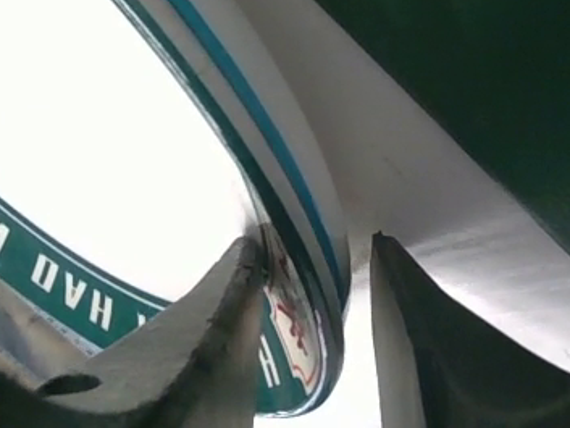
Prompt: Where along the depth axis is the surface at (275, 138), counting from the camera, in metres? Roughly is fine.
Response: 0.11 metres

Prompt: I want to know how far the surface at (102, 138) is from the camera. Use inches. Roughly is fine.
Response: 7 inches

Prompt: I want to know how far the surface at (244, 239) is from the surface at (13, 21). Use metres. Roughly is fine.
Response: 0.08 metres

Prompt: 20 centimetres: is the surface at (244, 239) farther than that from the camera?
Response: no

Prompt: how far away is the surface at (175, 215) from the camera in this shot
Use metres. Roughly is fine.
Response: 0.19 metres

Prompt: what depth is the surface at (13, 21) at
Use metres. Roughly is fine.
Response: 0.16 metres

